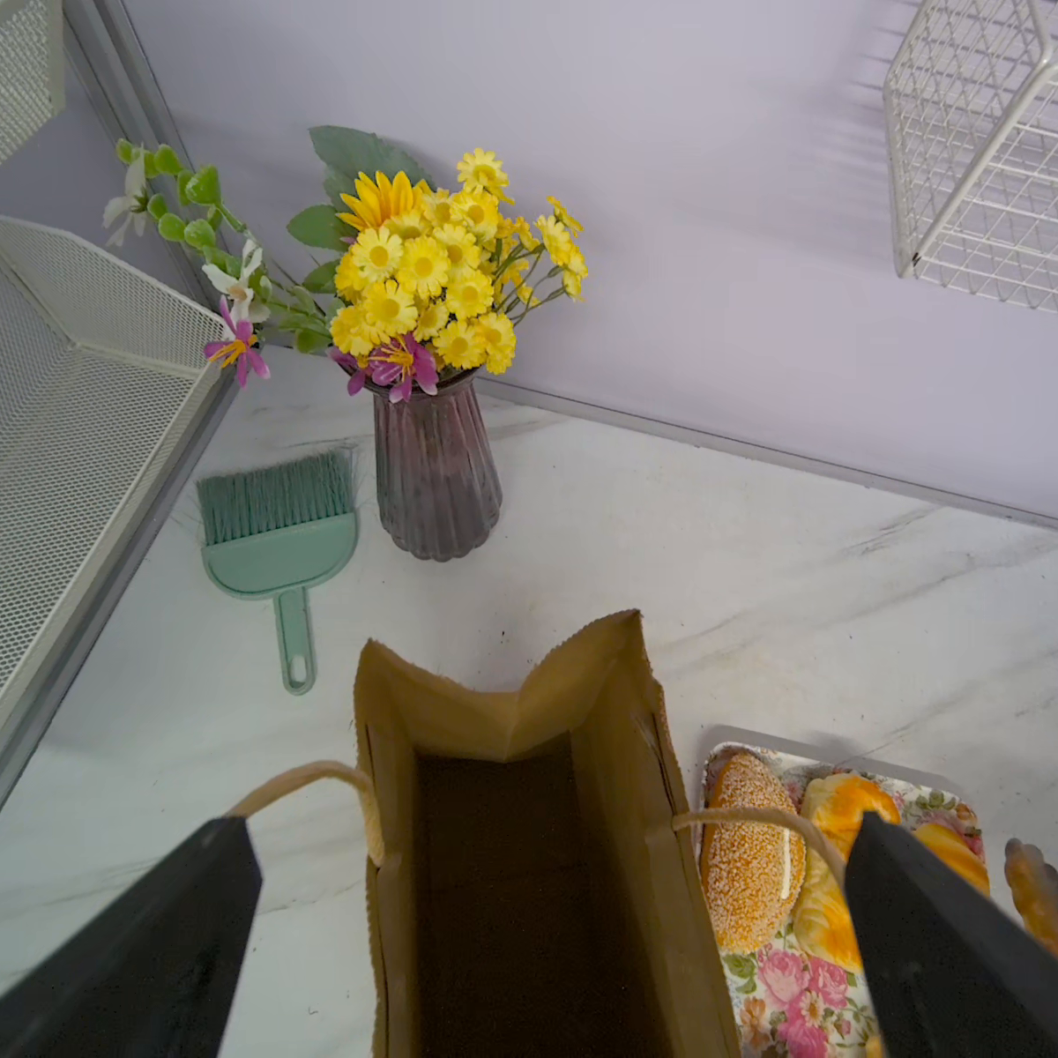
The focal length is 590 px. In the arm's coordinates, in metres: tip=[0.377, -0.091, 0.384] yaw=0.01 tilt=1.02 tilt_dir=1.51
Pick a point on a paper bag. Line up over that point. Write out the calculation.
Paper bag: pixel (544, 945)
Spot straight below the gripper: (511, 896)
Offset right in the picture ≈ 0.023 m
Offset up in the picture ≈ -0.025 m
Picture right, in the arm's axes = (cos(yaw), sin(yaw)) = (cos(0.01), sin(0.01)) = (1.000, 0.010)
Picture up, in the arm's axes = (-sin(yaw), cos(yaw)) = (-0.010, 1.000)
Move = offset right × picture right + offset up × picture up = 0.023 × (1.000, 0.010) + (-0.025) × (-0.010, 1.000) = (0.023, -0.025) m
Target = tip + move = (0.377, -0.091) + (0.023, -0.025) = (0.400, -0.116) m
Length of the move = √(0.023² + (-0.025)²) = 0.034 m
Lined up to begin with (within 0.02 m)? 0.034 ≥ 0.02, so no
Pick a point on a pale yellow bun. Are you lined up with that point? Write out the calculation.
Pale yellow bun: pixel (749, 853)
Spot straight below the gripper: (511, 896)
Offset right in the picture ≈ 0.157 m
Offset up in the picture ≈ 0.022 m
Picture right, in the arm's axes = (cos(yaw), sin(yaw)) = (cos(0.01), sin(0.01)) = (1.000, 0.010)
Picture up, in the arm's axes = (-sin(yaw), cos(yaw)) = (-0.010, 1.000)
Move = offset right × picture right + offset up × picture up = 0.157 × (1.000, 0.010) + 0.022 × (-0.010, 1.000) = (0.157, 0.024) m
Target = tip + move = (0.377, -0.091) + (0.157, 0.024) = (0.534, -0.067) m
Length of the move = √(0.157² + 0.024²) = 0.159 m
Lined up (within 0.02 m)? 0.159 ≥ 0.02, so no
